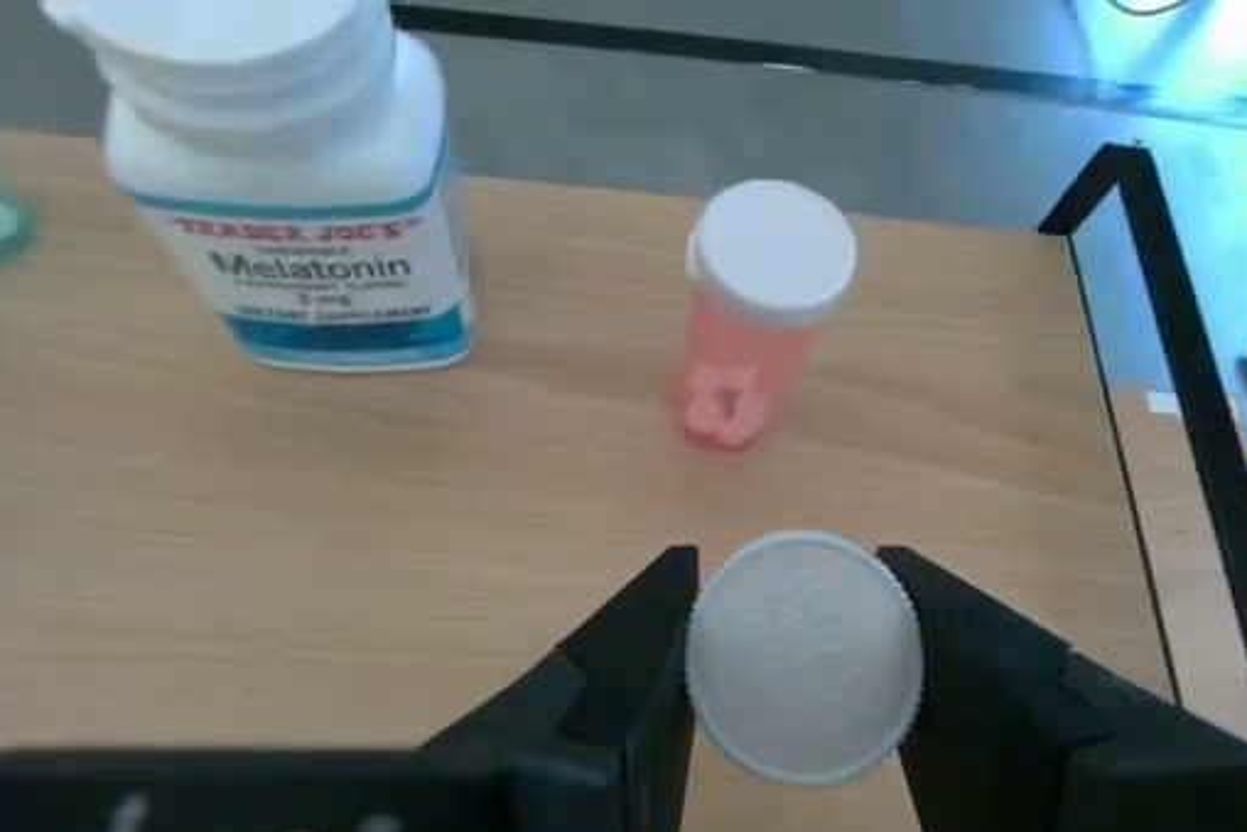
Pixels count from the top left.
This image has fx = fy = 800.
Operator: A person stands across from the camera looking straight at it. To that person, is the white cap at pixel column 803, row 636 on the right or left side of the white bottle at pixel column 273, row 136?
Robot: left
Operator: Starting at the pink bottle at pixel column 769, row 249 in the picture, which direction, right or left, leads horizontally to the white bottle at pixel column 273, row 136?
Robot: left
